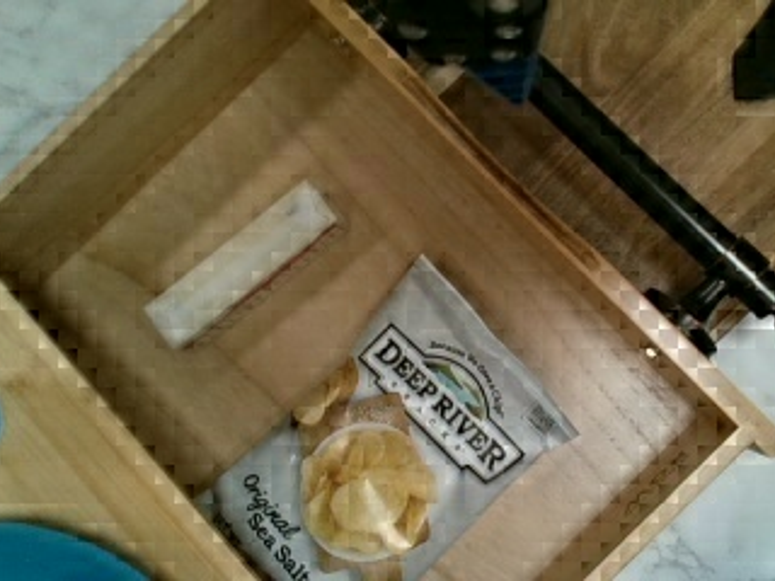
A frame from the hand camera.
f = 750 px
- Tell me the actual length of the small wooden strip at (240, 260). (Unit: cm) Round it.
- roughly 11 cm
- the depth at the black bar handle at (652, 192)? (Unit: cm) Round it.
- roughly 38 cm
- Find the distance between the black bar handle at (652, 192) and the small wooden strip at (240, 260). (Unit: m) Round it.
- roughly 0.22 m
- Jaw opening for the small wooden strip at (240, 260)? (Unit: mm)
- roughly 31 mm
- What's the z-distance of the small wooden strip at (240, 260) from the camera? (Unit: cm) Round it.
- roughly 41 cm
